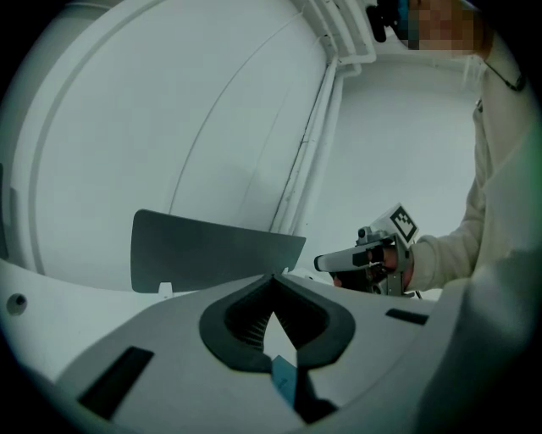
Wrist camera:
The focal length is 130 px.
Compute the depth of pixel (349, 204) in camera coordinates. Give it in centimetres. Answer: about 81.4 cm
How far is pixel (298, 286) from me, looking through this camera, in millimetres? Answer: about 82 mm
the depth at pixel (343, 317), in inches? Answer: about 1.6 in
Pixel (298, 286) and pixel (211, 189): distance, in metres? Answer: about 0.443 m
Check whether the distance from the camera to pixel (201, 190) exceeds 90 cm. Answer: no
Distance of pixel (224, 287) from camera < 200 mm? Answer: yes
